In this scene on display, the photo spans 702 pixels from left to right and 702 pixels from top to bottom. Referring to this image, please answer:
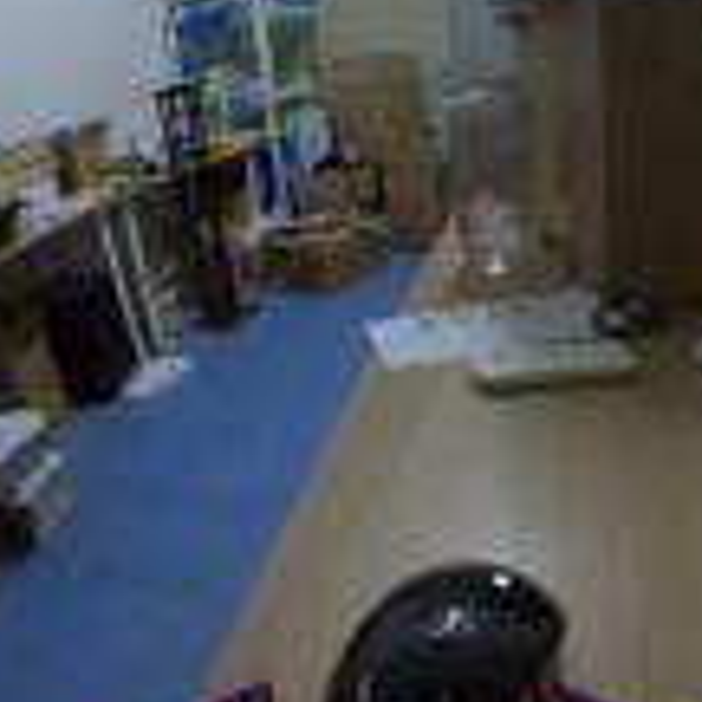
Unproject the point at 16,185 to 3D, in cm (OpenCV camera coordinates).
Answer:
(-132.4, -73.5, 190.9)

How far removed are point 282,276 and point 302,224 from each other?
293 millimetres

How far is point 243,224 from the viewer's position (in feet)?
10.10

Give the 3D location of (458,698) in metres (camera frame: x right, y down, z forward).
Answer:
(0.036, 0.116, 0.165)

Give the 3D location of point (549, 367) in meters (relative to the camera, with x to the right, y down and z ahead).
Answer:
(0.135, 0.008, 0.376)

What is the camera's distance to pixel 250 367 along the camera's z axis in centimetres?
214.7

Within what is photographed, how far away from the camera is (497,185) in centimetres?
56.0

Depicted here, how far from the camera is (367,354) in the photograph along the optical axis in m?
2.11

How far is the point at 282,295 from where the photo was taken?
2.82 metres

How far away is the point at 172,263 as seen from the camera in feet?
9.55

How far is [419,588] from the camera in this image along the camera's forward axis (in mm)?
206

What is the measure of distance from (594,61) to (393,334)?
0.995 feet

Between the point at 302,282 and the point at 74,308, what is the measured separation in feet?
3.77

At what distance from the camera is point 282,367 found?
2098mm

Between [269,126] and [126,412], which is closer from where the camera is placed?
[126,412]

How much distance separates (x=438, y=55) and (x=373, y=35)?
47.4cm

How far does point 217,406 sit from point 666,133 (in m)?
1.70

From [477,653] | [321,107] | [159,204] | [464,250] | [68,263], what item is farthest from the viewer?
[321,107]

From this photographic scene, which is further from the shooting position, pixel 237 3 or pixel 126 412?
pixel 237 3

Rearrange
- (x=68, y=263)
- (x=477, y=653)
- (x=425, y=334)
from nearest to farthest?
(x=477, y=653) → (x=425, y=334) → (x=68, y=263)

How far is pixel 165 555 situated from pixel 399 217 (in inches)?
94.80

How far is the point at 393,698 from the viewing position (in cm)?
16.7

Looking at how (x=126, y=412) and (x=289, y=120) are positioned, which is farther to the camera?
(x=289, y=120)
